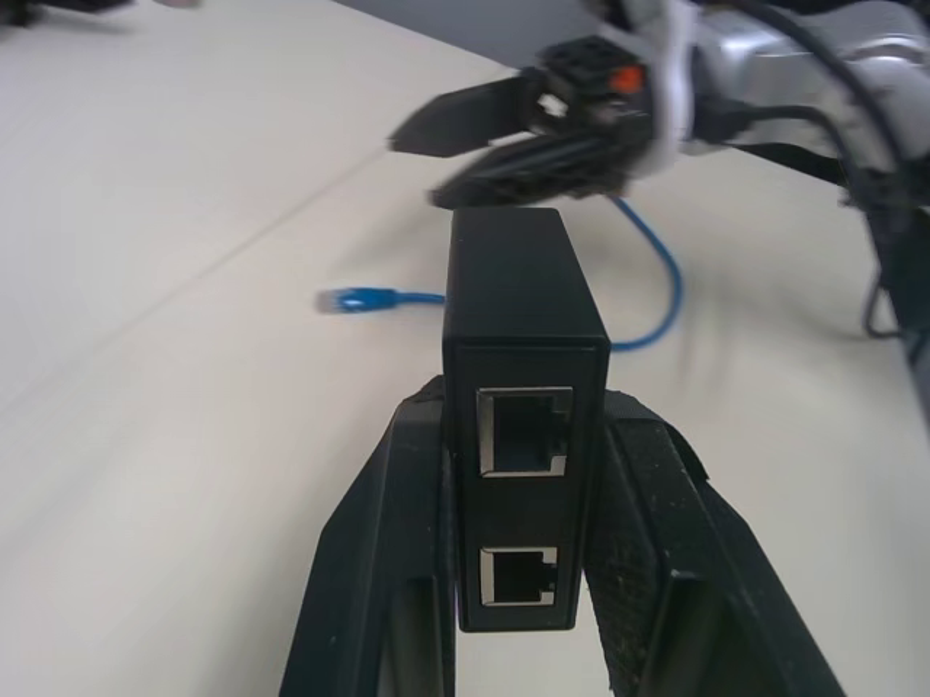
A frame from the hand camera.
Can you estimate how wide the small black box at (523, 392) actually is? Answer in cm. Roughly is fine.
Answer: 2cm
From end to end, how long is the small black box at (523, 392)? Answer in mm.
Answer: 72mm
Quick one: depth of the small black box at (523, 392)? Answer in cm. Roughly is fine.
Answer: 7cm
